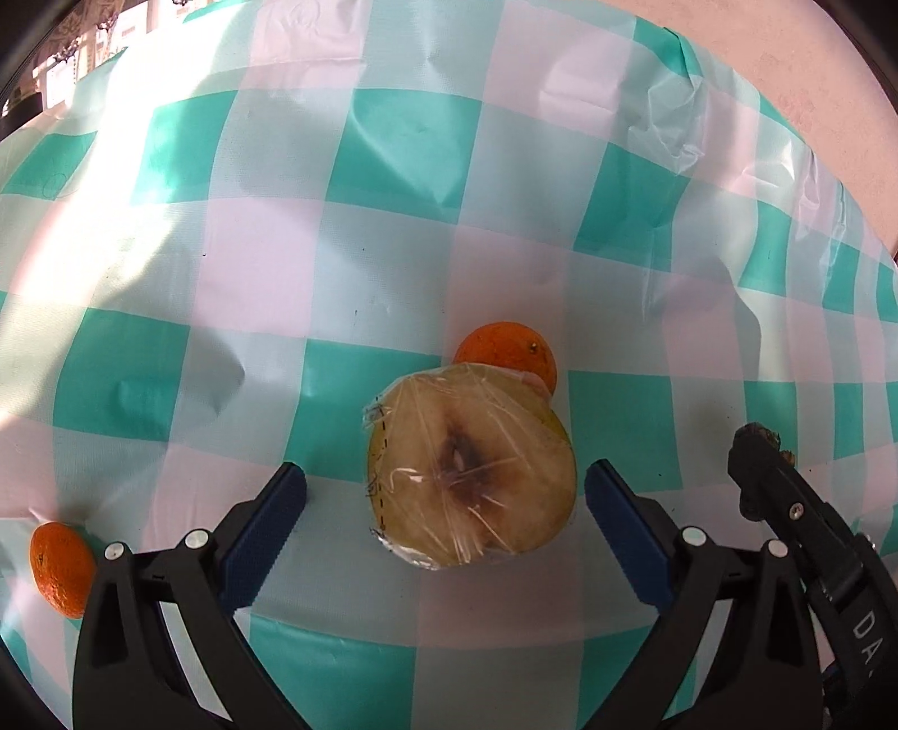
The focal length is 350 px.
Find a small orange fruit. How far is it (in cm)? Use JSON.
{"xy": [512, 346], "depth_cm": 11.6}
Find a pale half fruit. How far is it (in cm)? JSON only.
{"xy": [472, 472], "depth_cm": 9.3}
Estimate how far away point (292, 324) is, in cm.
13.2
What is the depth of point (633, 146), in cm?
11.4
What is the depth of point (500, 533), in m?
0.090
